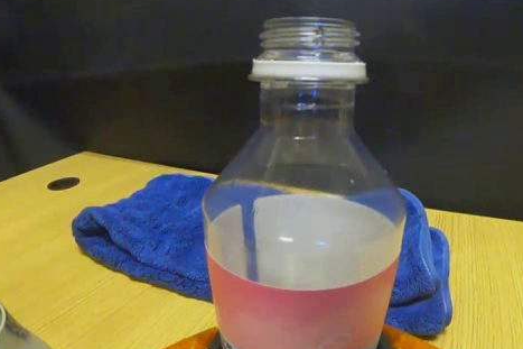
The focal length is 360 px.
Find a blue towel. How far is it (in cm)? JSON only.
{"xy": [141, 231], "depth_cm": 30.8}
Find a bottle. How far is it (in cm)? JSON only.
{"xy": [306, 212], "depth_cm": 8.7}
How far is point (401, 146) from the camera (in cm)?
40.1
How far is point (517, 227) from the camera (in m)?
0.365
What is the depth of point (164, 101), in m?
0.517
